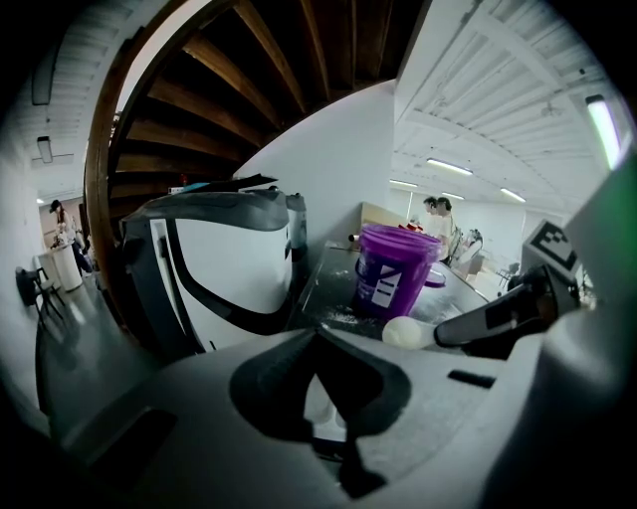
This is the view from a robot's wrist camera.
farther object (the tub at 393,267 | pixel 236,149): pixel 236,149
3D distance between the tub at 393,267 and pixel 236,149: 172.6 cm
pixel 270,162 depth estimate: 137.6 cm
